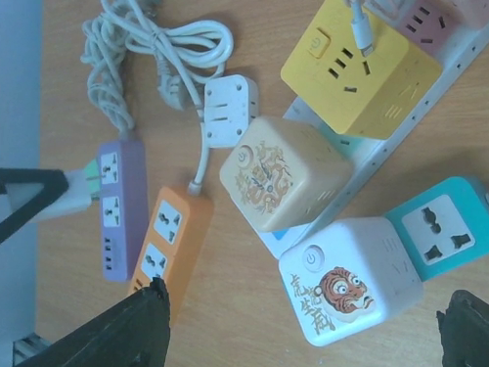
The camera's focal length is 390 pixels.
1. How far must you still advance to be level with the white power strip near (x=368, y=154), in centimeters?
around 16.9 centimeters
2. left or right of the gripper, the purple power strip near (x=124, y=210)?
left
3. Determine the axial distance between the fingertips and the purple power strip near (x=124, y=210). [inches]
around 11.4 inches
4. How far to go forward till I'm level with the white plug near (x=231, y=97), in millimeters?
around 273 millimeters
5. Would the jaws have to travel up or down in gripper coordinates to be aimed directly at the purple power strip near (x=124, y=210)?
down
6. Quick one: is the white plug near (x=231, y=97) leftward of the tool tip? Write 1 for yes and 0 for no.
1
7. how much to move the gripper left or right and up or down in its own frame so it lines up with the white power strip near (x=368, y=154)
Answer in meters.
right: 0.041 meters; down: 0.030 meters
